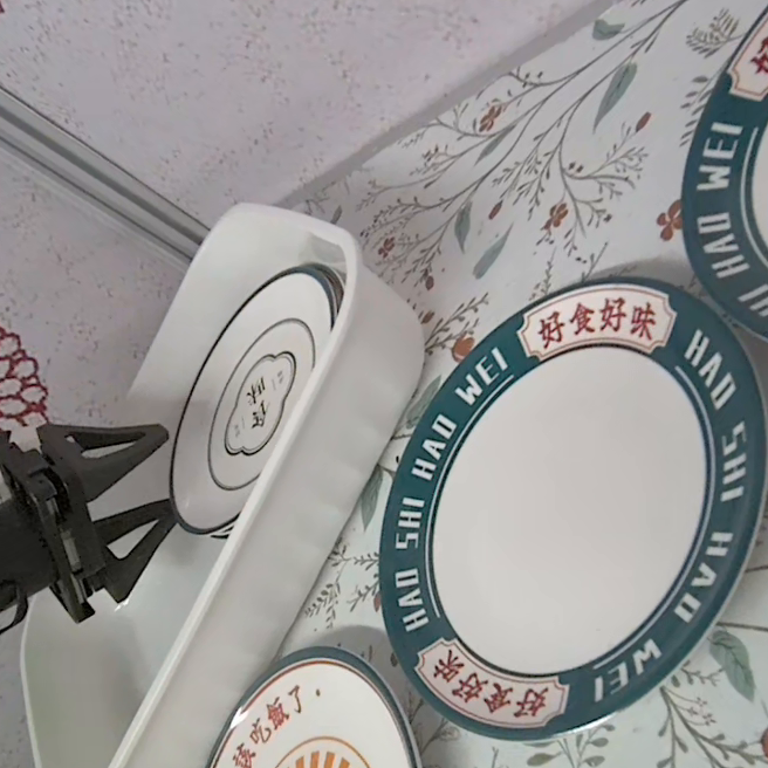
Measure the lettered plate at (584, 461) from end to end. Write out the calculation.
Actual size ≈ 17.5 cm
Opposite edges: (465, 727), (683, 290)
Size in the image = √((683 − 465)² + (727 − 290)²) = 488 px
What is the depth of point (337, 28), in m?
0.531
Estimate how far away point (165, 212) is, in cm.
77.9
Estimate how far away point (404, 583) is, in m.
0.368
